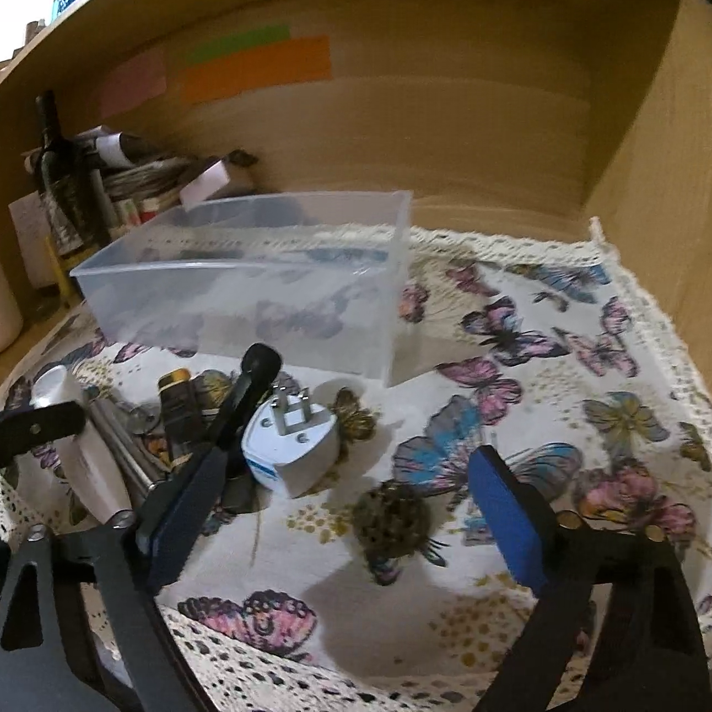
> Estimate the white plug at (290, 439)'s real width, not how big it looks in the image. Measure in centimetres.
about 4 centimetres
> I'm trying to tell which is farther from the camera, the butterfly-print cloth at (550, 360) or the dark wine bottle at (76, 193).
the dark wine bottle
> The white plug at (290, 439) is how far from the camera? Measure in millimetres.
about 142 millimetres
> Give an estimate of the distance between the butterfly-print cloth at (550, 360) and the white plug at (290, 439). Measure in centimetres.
about 18 centimetres
